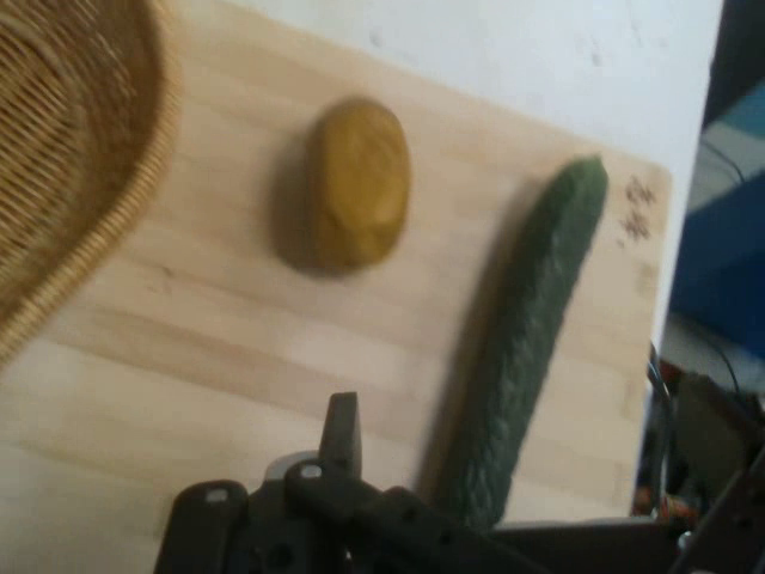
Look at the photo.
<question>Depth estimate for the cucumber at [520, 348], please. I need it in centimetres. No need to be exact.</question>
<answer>35</answer>
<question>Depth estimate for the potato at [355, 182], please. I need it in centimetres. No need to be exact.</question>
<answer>33</answer>
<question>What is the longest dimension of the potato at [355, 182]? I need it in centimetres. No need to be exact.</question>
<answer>9</answer>
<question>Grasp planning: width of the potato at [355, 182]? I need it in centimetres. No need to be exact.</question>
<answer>5</answer>
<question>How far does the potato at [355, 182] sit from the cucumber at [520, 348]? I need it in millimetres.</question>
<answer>112</answer>
